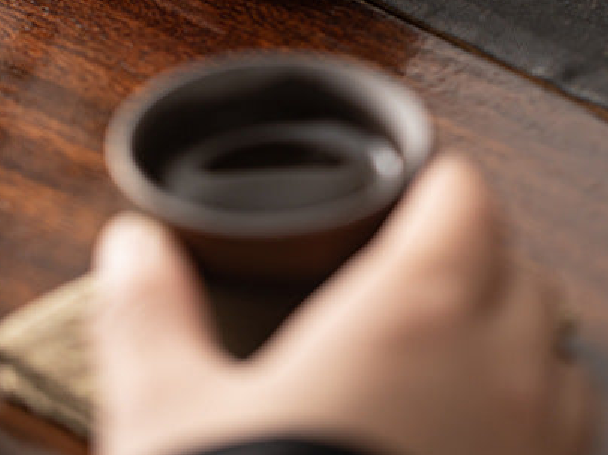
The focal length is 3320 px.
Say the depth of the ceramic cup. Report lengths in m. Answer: Approximately 0.710 m.
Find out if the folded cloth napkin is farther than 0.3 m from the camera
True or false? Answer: true
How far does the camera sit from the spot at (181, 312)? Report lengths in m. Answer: Maybe 0.684 m.
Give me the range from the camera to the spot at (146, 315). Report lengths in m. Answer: Close to 0.683 m.
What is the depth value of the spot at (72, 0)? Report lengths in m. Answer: 0.878 m or so.
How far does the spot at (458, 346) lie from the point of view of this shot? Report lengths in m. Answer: It's about 0.678 m away.
